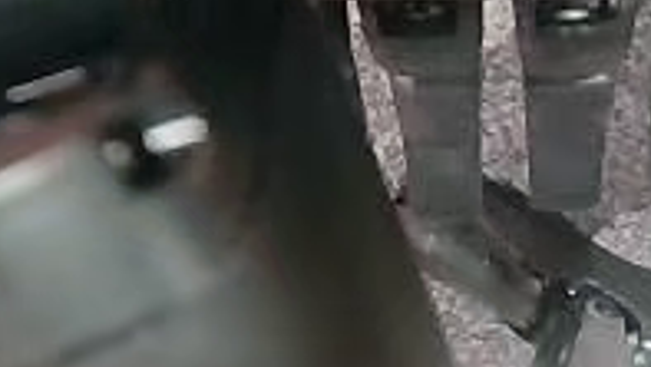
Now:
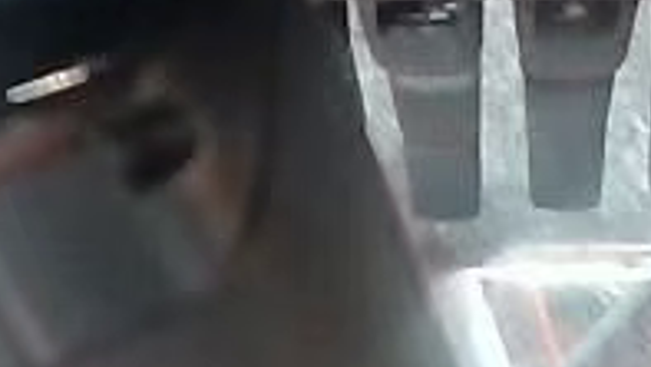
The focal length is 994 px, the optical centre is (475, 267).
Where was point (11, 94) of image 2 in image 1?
on the gripper
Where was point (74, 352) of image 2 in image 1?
on the gripper
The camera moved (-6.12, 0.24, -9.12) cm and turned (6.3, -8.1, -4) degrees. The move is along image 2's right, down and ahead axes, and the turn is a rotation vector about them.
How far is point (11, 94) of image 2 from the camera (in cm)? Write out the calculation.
Same point in image 1: it moves with the camera, so can't triangulate
Depth ≈ 5.7 cm
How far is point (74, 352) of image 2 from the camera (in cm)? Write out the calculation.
Same point in image 1: it moves with the camera, so can't triangulate
Depth ≈ 6.2 cm
